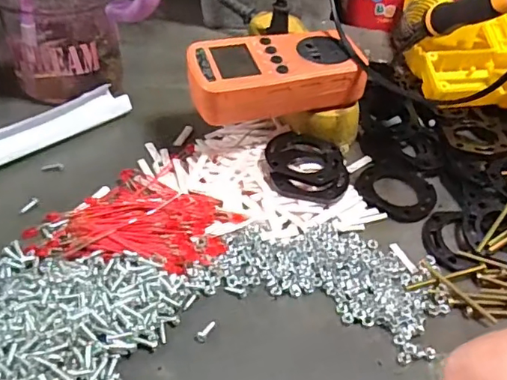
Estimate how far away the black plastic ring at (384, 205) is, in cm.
38.6
